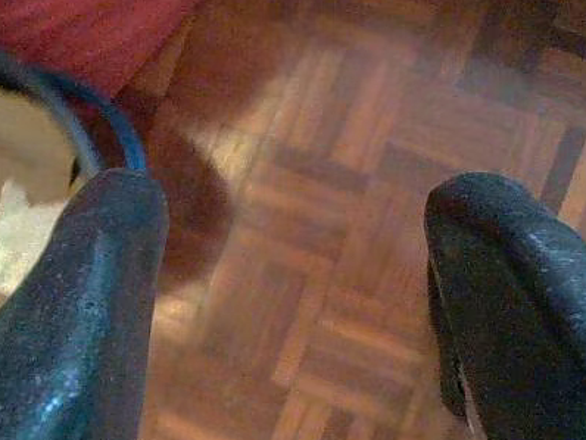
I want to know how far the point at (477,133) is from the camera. Roughly 64.3 centimeters from the viewpoint.
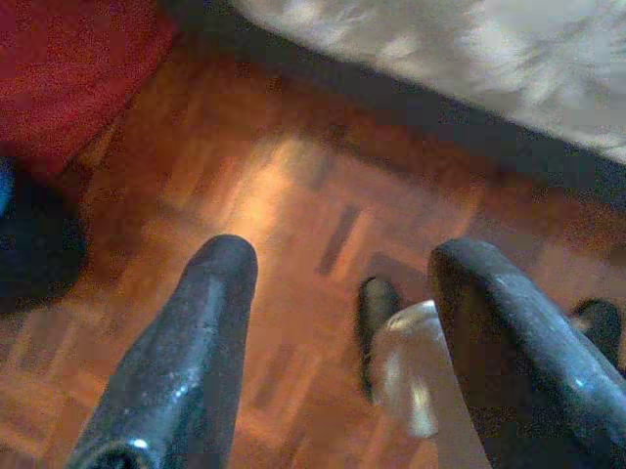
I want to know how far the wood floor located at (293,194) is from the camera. Roughly 67.1 centimeters from the viewpoint.
